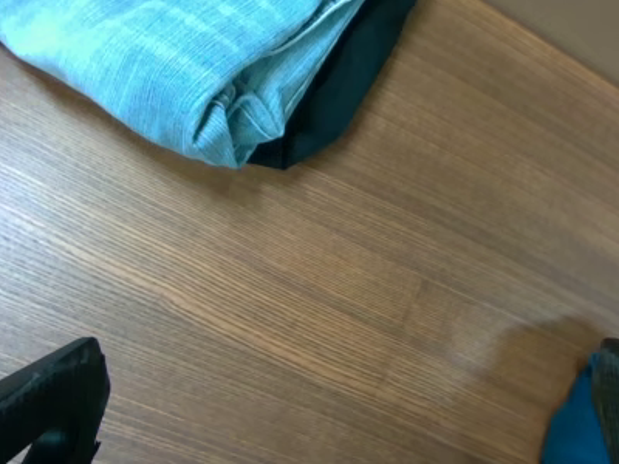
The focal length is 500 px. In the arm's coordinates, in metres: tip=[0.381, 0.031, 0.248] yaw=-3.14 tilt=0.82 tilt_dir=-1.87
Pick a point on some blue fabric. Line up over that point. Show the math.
Blue fabric: at (178, 6)
Where the gripper would land: (228, 355)
Error right in the picture ~ -0.054 m
Error up in the picture ~ 0.192 m
Picture right, in the arm's axes = (cos(yaw), sin(yaw)) = (cos(-3.14), sin(-3.14)) = (-1.000, -0.002)
Picture up, in the arm's axes = (-sin(yaw), cos(yaw)) = (0.002, -1.000)
Move = error right * picture right + error up * picture up = -0.054 * (-1.000, -0.002) + 0.192 * (0.002, -1.000) = (0.054, -0.192) m
Target = tip + move = (0.381, 0.031) + (0.054, -0.192) = (0.435, -0.161) m
Distance to move = sqrt(0.054**2 + (-0.192)**2) = 0.199 m
Lined up already (within 0.02 m)? 0.199 >= 0.02, so no
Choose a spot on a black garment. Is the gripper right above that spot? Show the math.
Black garment: at (350, 68)
Where the gripper would land: (228, 355)
Error right in the picture ~ 0.067 m
Error up in the picture ~ 0.205 m
Picture right, in the arm's axes = (cos(yaw), sin(yaw)) = (cos(-3.14), sin(-3.14)) = (-1.000, -0.002)
Picture up, in the arm's axes = (-sin(yaw), cos(yaw)) = (0.002, -1.000)
Move = error right * picture right + error up * picture up = 0.067 * (-1.000, -0.002) + 0.205 * (0.002, -1.000) = (-0.067, -0.205) m
Target = tip + move = (0.381, 0.031) + (-0.067, -0.205) = (0.314, -0.174) m
Distance to move = sqrt((-0.067)**2 + (-0.205)**2) = 0.216 m
Lined up (within 0.02 m)? 0.216 >= 0.02, so no
